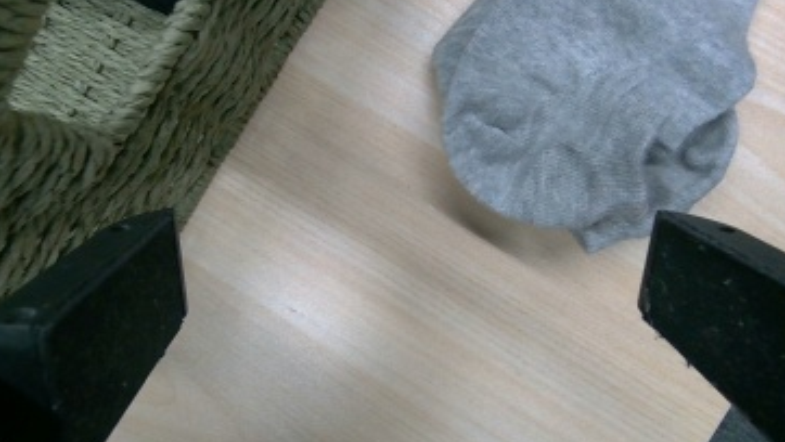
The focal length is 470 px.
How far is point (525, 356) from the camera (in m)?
0.166
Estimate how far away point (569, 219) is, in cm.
14.7
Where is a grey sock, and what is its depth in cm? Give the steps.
Location: (595, 66)
Edges: (443, 93), (747, 93)
Apparent size = 747 - 443 = 304 px
True size ~ 9.2 cm
Depth = focal length * true size / apparent size = 470 * 9.2 / 304 = 14.2 cm
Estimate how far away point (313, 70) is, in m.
0.171
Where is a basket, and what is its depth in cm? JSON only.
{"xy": [85, 94], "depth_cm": 17.2}
